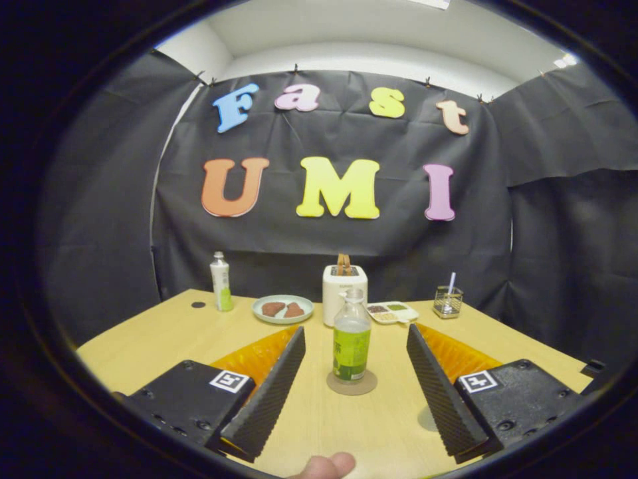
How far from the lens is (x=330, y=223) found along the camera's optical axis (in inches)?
32.75

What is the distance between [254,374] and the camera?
82 mm

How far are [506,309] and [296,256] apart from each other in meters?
1.07

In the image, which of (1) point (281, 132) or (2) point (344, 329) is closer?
(2) point (344, 329)

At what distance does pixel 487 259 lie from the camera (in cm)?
78.8

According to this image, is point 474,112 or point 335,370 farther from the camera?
point 474,112

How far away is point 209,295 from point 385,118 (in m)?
1.15

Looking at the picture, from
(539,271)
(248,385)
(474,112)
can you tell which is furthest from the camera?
(474,112)

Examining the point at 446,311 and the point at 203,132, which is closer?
the point at 446,311

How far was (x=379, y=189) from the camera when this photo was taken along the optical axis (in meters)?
0.83

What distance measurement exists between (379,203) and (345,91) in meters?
0.70

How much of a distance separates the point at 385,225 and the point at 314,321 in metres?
0.50

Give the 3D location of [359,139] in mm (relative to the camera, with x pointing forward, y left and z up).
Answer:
(831, -158, 505)

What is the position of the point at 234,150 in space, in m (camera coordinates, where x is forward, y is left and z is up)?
(0.821, 0.393, 0.447)

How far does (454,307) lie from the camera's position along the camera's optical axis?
21.67 inches

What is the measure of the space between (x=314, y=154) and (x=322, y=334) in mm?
763

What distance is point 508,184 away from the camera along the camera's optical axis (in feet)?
2.47

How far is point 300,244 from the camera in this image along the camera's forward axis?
82.4 cm

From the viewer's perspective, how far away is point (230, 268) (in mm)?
812

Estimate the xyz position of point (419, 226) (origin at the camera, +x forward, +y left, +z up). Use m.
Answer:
(0.812, -0.408, 0.064)

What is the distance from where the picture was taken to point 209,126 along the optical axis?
0.81 metres

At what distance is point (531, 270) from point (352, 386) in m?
0.96

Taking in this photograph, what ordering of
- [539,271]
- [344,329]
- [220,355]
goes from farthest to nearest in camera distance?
1. [539,271]
2. [220,355]
3. [344,329]
